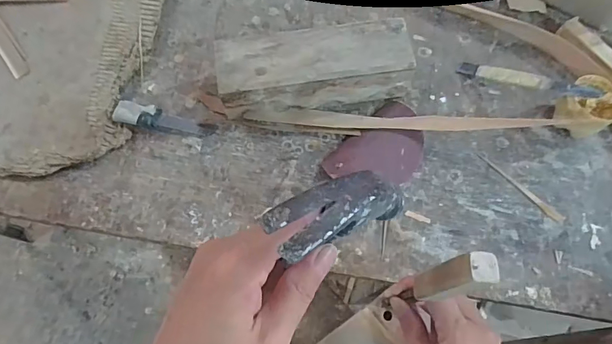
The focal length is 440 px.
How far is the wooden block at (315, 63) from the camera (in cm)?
48.2
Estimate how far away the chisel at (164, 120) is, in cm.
49.5
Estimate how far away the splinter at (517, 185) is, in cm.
47.3
